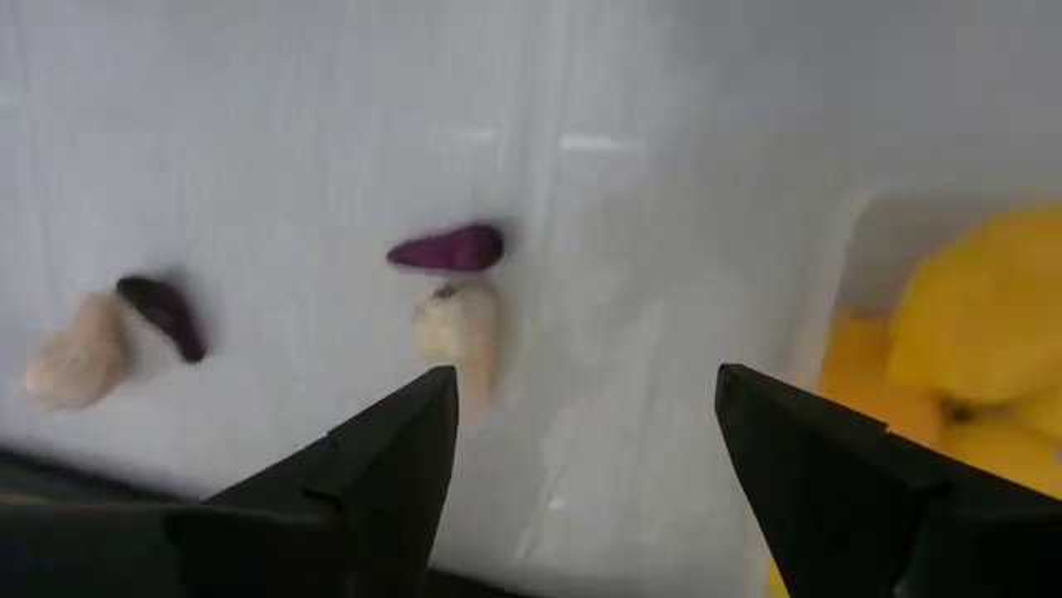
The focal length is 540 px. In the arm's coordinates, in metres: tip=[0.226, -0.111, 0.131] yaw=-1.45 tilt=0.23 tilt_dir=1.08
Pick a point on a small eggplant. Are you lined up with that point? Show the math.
Small eggplant: pixel (462, 249)
Going straight down, the gripper lands at: (618, 282)
Offset right in the image ≈ -0.068 m
Offset up in the image ≈ 0.015 m
Image right, in the arm's axes = (cos(yaw), sin(yaw)) = (cos(-1.45), sin(-1.45)) = (0.121, -0.993)
Image up, in the arm's axes = (-sin(yaw), cos(yaw)) = (0.993, 0.121)
Move = offset right × image right + offset up × image up = -0.068 × (0.121, -0.993) + 0.015 × (0.993, 0.121) = (0.007, 0.069) m
Goal = tip + move = (0.226, -0.111) + (0.007, 0.069) = (0.233, -0.042) m
Length of the move = √(0.007² + 0.069²) = 0.069 m
Lined up (within 0.02 m)? 0.069 ≥ 0.02, so no
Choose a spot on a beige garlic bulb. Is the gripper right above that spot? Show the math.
Beige garlic bulb: pixel (78, 366)
Going straight down, the gripper lands at: (618, 282)
Offset right in the image ≈ -0.297 m
Offset up in the image ≈ -0.053 m
Image right, in the arm's axes = (cos(yaw), sin(yaw)) = (cos(-1.45), sin(-1.45)) = (0.121, -0.993)
Image up, in the arm's axes = (-sin(yaw), cos(yaw)) = (0.993, 0.121)
Move = offset right × image right + offset up × image up = -0.297 × (0.121, -0.993) + (-0.053) × (0.993, 0.121) = (-0.089, 0.289) m
Goal = tip + move = (0.226, -0.111) + (-0.089, 0.289) = (0.137, 0.178) m
Length of the move = √((-0.089)² + 0.289²) = 0.302 m
Lined up (within 0.02 m)? 0.302 ≥ 0.02, so no
